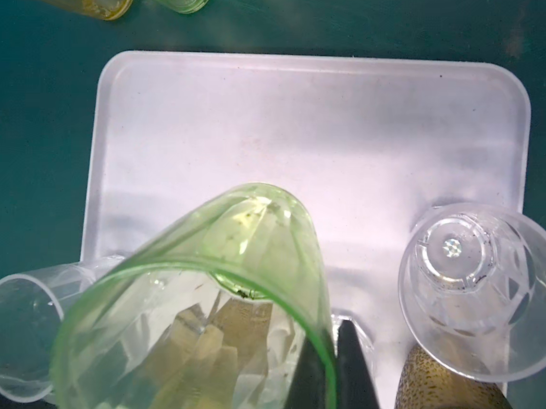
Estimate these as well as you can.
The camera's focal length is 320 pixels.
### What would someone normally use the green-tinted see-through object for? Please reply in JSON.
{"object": "green-tinted cup", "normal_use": "holding drinks"}

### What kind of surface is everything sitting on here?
There is a pale, flat tray with rounded corners resting on a dark green surface.

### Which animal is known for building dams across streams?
The beaver

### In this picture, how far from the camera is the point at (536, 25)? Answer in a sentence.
From the lens, the point at (536, 25) is about 20.3 centimetres away.

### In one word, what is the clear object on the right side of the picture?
Cup

